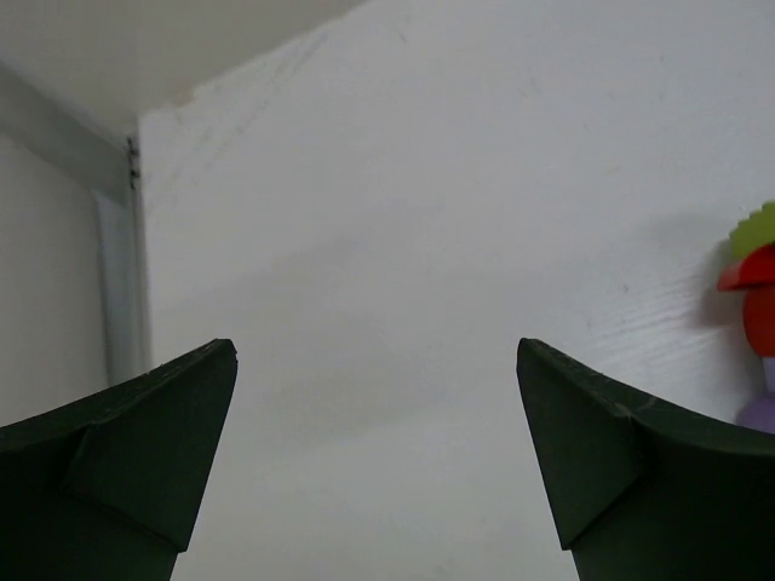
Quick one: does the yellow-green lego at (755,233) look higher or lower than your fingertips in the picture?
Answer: The yellow-green lego at (755,233) is higher in the picture.
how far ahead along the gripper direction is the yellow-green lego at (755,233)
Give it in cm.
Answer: Close to 10.6 cm.
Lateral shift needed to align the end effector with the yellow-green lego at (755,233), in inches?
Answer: Looks like 8.1 in right.
